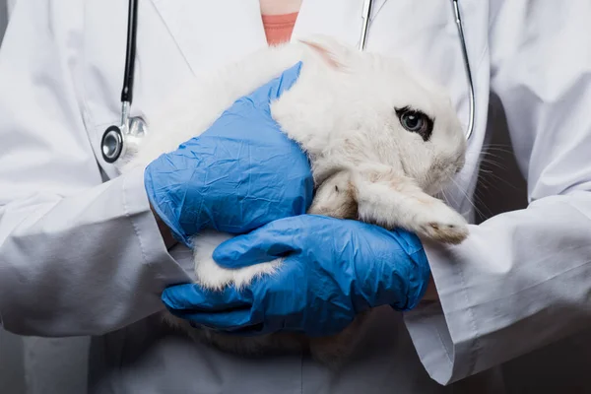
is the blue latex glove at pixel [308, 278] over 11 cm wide Nope.
